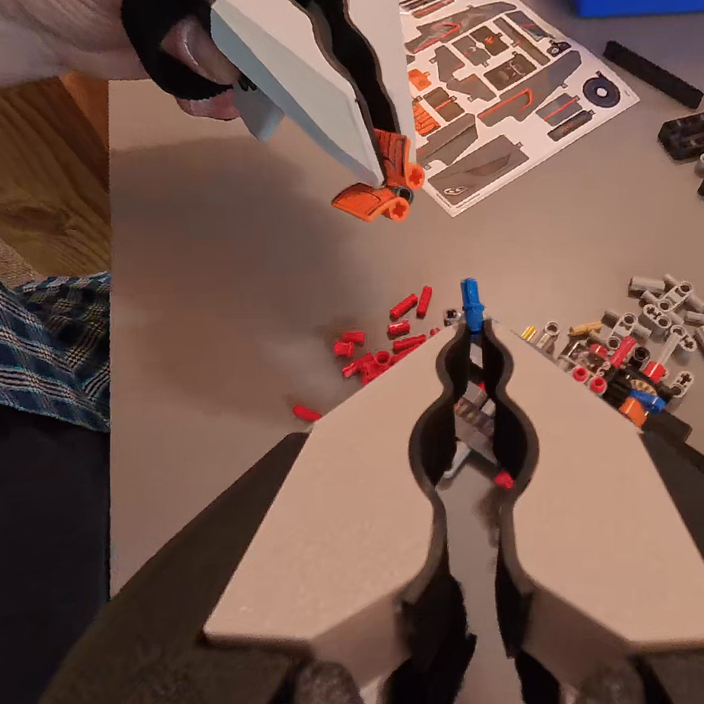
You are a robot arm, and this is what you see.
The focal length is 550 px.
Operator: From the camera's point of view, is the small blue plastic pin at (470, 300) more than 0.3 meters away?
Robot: No
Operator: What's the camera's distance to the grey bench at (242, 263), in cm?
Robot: 30.0 centimeters
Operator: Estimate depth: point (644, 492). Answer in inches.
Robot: 2.9 inches
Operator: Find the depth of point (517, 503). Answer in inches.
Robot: 3.0 inches
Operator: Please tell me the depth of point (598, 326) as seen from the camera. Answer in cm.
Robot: 24.7 centimeters
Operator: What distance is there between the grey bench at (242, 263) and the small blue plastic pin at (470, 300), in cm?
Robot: 17.5 centimeters
